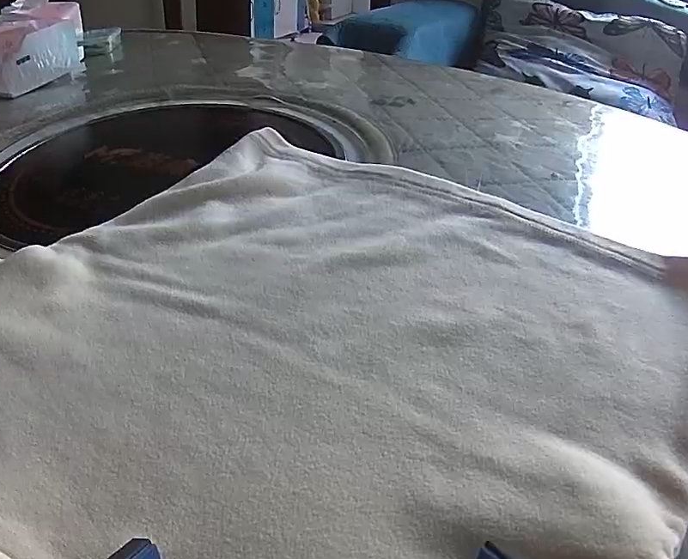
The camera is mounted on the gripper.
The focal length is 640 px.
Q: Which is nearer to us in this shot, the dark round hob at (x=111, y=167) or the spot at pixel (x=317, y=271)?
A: spot at pixel (x=317, y=271)
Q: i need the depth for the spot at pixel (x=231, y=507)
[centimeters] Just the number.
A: 16.6
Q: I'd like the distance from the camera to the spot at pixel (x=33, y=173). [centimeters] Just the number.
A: 39.0
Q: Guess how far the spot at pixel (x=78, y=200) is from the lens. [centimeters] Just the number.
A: 35.0
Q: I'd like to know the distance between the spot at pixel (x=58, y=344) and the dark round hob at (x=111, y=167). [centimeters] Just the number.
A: 19.7
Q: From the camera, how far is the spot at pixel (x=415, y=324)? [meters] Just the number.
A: 0.240
